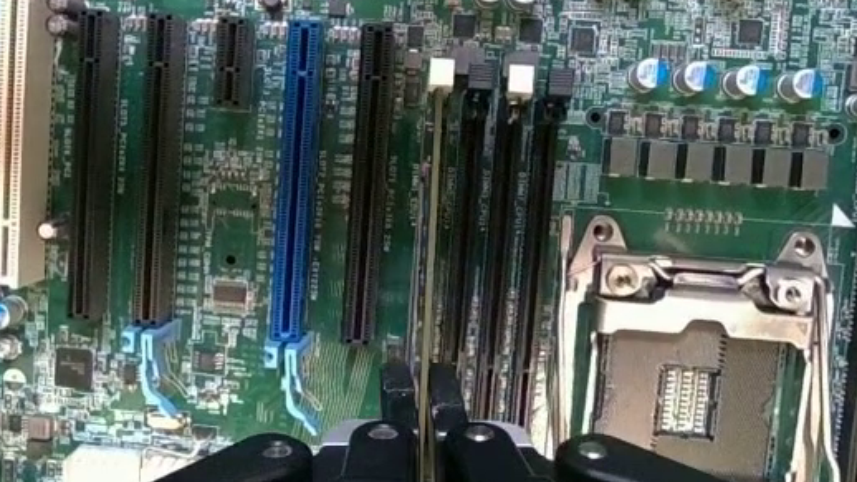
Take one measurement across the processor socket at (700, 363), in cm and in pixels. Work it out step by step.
Physical size ≈ 7.6 cm
Edge pixels: (554, 352), (828, 374)
Size in pixels = √((828 - 554)² + (374 - 352)²) = 275 px
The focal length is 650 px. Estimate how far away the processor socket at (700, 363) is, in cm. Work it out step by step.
Distance = focal length × physical size / size in pixels = 650 × 7.6 / 275 = 18.0 cm
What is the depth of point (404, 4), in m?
0.19
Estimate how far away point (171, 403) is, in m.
0.18
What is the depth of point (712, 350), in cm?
18.3
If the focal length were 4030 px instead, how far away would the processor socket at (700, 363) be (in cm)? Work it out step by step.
Distance = focal length × physical size / size in pixels = 4030 × 7.6 / 275 = 111.4 cm
